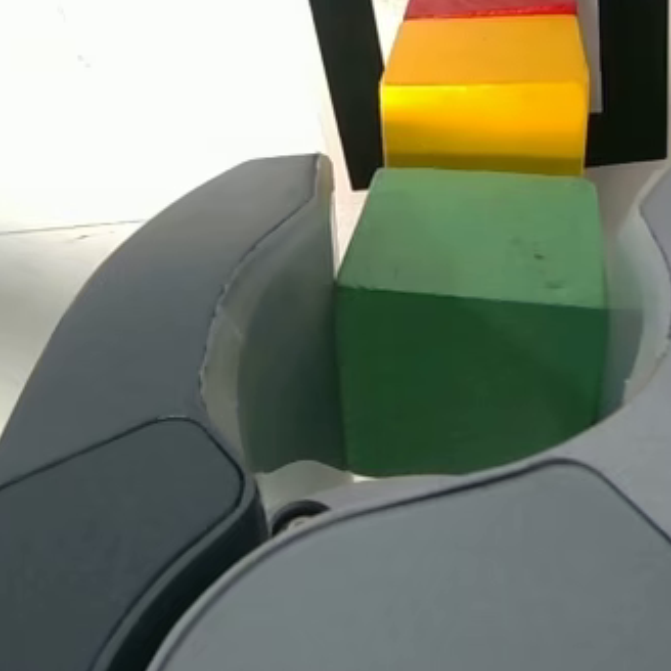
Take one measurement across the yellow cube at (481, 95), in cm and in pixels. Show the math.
True size ≈ 3.9 cm
Edges: (381, 95), (588, 95)
Size in pixels = 588 - 381 = 207 px
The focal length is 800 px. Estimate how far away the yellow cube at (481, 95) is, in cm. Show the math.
Depth = focal length × true size / size in pixels = 800 × 3.9 / 207 = 15.1 cm
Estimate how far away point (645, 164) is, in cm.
24.0
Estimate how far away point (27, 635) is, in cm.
6.1
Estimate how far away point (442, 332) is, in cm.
11.3
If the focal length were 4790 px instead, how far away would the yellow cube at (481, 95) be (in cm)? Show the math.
Depth = focal length × true size / size in pixels = 4790 × 3.9 / 207 = 90.2 cm
